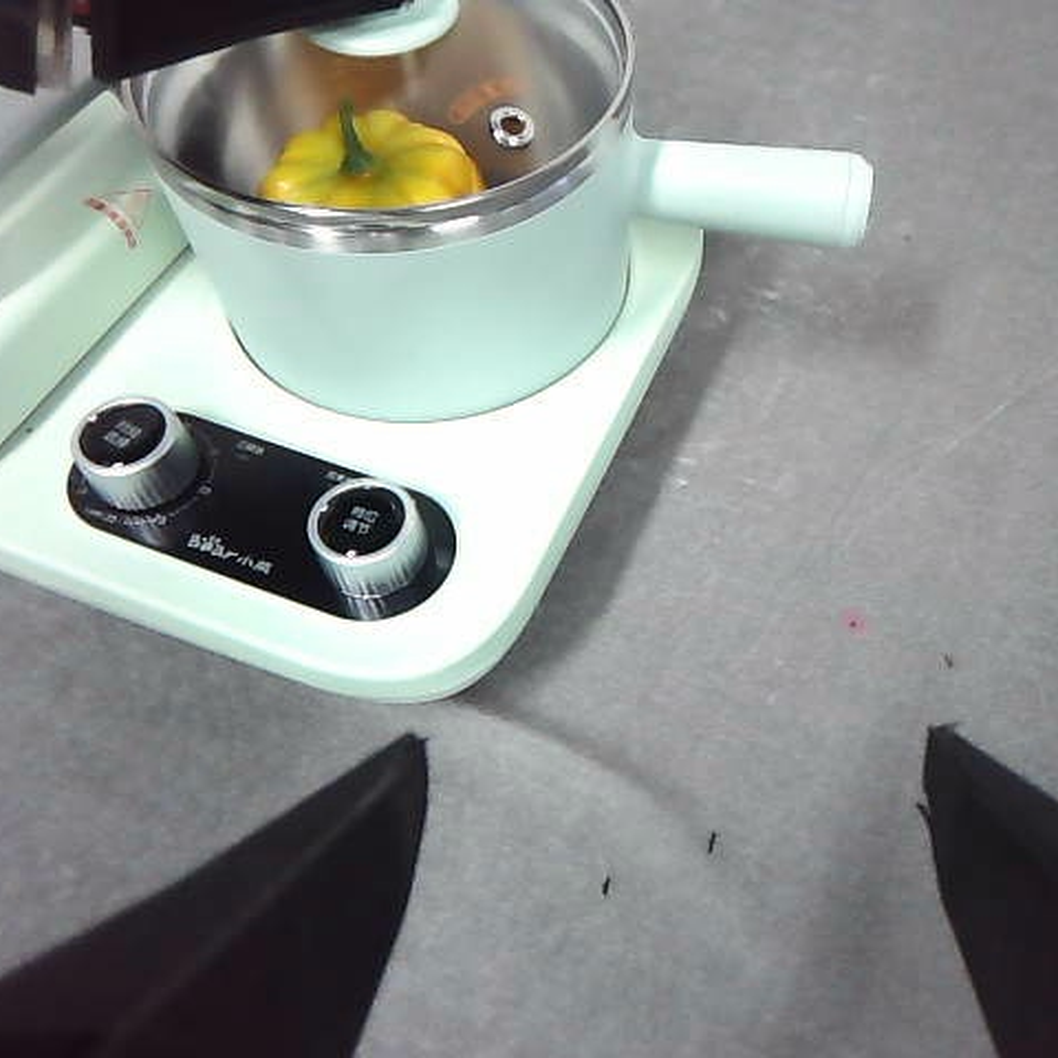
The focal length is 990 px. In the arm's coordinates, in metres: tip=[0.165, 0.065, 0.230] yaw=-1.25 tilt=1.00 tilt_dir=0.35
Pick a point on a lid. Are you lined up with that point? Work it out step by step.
Lid: at (525, 78)
Going straight down, the gripper lands at: (691, 1054)
Offset right in the picture: about -0.056 m
Offset up in the picture: about 0.284 m
Picture right, in the arm's axes = (cos(yaw), sin(yaw)) = (cos(-1.25), sin(-1.25)) = (0.315, -0.949)
Picture up, in the arm's axes = (-sin(yaw), cos(yaw)) = (0.949, 0.315)
Move = offset right * picture right + offset up * picture up = -0.056 * (0.315, -0.949) + 0.284 * (0.949, 0.315) = (0.252, 0.143) m
Goal = tip + move = (0.165, 0.065) + (0.252, 0.143) = (0.417, 0.208) m
Distance to move = sqrt(0.252^2 + 0.143^2) = 0.290 m
Lined up (within 0.02 m)? 0.290 >= 0.02, so no
